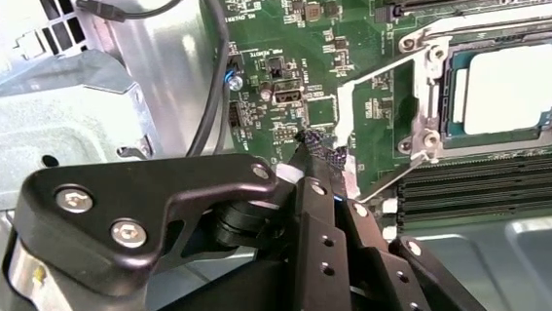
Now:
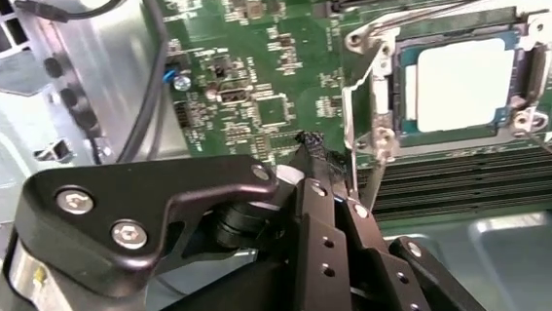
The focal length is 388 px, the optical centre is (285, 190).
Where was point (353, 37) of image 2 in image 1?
[407, 41]
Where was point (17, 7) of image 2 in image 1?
[77, 6]
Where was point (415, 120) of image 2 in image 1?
[462, 122]
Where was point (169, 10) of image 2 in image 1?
[230, 11]
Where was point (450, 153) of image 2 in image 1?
[492, 155]
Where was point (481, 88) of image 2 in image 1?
[529, 92]
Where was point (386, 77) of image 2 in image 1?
[436, 80]
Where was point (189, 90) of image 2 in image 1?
[241, 90]
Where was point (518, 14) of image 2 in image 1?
out of view
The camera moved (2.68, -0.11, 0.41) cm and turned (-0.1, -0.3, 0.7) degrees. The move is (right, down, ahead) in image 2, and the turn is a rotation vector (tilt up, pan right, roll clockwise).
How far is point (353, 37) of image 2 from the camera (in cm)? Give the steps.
Match in image 1: (407, 41)
Lens distortion: small
With the camera's turn undone = (407, 41) rotated by (0.1, 0.3, -0.7) degrees = (407, 38)
Disparity in x = 407 - 353 = 54 px
Pixels from centre = 407 - 285 = 122 px
Depth = (focal length * move right - pixels from centre * move ahead) / disparity = (388 * 2.68 - 122 * 0.41) / 54 = (1039.84 - 50.02) / 54 = 989.82 / 54 = 18.3 cm
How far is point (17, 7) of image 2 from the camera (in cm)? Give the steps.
Match in image 1: (77, 6)
Lens distortion: small
With the camera's turn undone = (77, 6) rotated by (0.1, 0.3, -0.7) degrees = (77, 8)
Disparity in x = 77 - 17 = 60 px
Pixels from centre = 77 - 285 = -208 px
Depth = (focal length * move right - pixels from centre * move ahead) / disparity = (388 * 2.68 - (-208) * 0.41) / 60 = (1039.84 - (-85.28)) / 60 = 1125.12 / 60 = 18.8 cm
